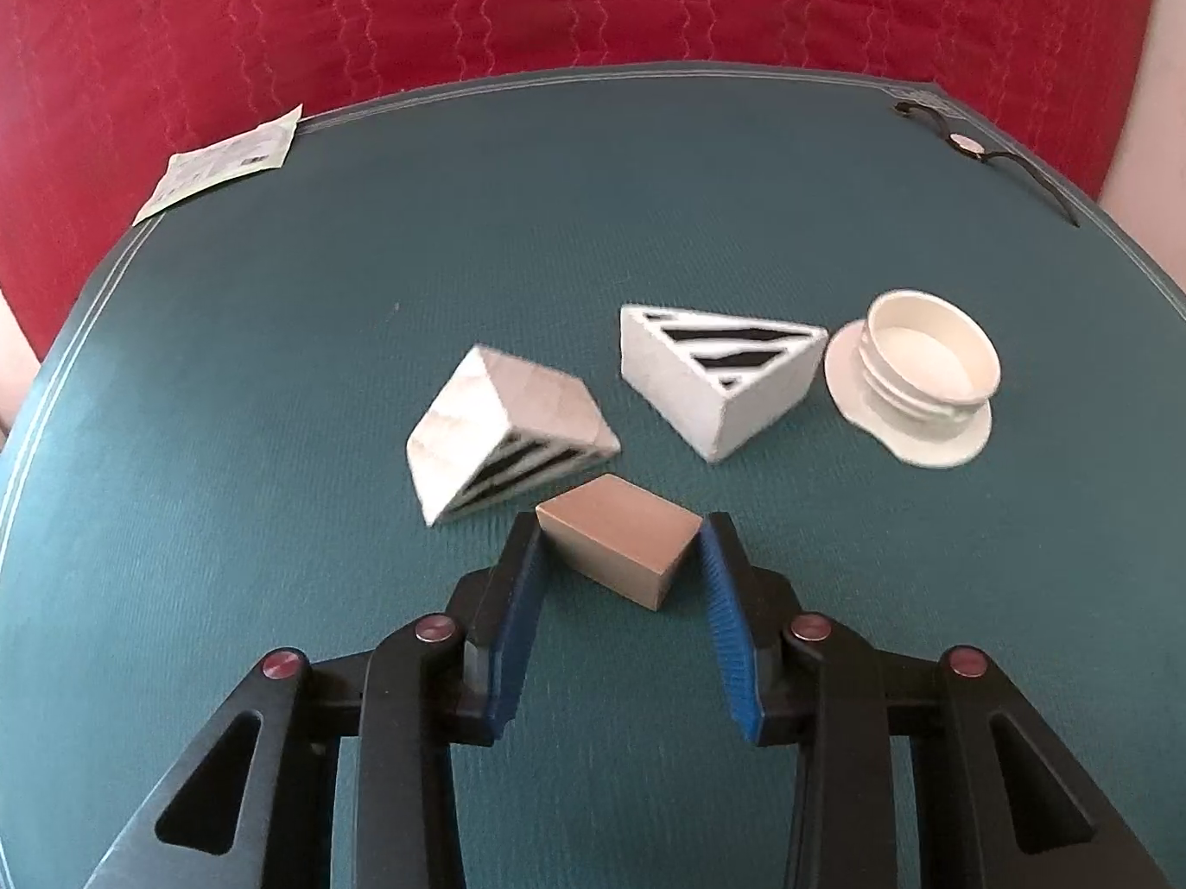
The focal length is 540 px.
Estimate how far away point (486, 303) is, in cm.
19.2
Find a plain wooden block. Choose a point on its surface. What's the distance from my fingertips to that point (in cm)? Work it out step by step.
Where the fingertips would meet: at (628, 527), depth ≈ 13.1 cm
Plain wooden block: at (623, 535), depth ≈ 10.9 cm
Ahead = object depth − fingertip depth = 10.9 − 13.1 = -2.2 cm
Right of the fingertips ≈ -0.1 cm
Down from the fingertips ≈ -0.4 cm
Distance = √(ahead² + right² + down²) = √((-2.2)² + (-0.1)² + (-0.4)²) = 2.2 cm
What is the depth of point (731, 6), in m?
0.385
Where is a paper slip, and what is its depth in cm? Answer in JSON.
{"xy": [258, 149], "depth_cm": 30.0}
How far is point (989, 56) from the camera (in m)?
0.431
